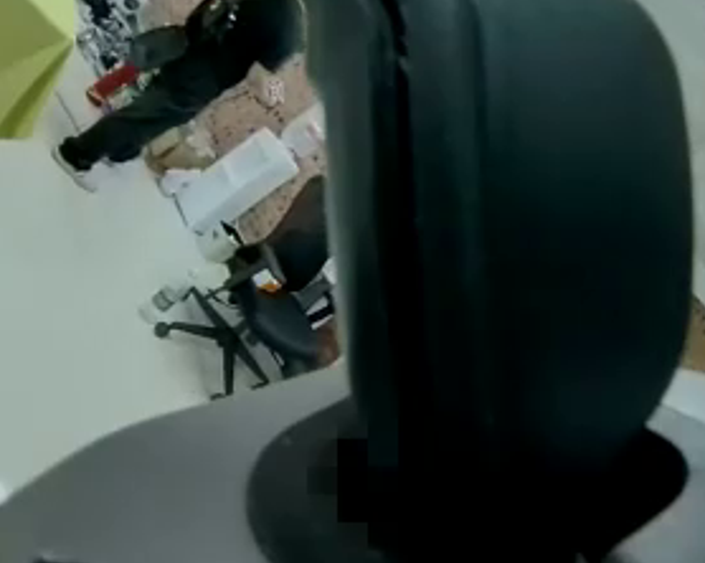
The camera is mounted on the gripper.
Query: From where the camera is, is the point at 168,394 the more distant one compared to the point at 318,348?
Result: nope
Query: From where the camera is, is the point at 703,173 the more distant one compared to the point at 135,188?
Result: nope
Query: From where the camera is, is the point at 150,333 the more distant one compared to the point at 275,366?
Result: nope
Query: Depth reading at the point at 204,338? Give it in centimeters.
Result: 214
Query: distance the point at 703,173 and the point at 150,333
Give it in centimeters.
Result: 316
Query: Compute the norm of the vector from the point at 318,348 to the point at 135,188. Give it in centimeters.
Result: 150
